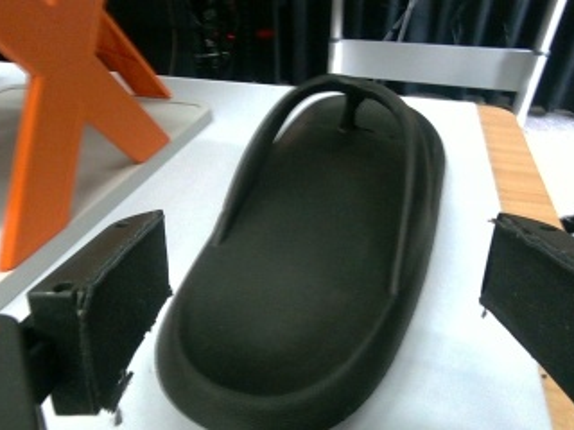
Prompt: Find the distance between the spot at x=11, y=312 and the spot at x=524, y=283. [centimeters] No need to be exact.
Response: 20 centimetres

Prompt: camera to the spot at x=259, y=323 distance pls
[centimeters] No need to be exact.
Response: 14 centimetres

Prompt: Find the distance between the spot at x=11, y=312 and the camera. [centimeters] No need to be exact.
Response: 17 centimetres

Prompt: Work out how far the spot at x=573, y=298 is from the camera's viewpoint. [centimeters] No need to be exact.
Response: 7 centimetres

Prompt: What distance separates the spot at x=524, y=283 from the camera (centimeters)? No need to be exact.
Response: 8 centimetres

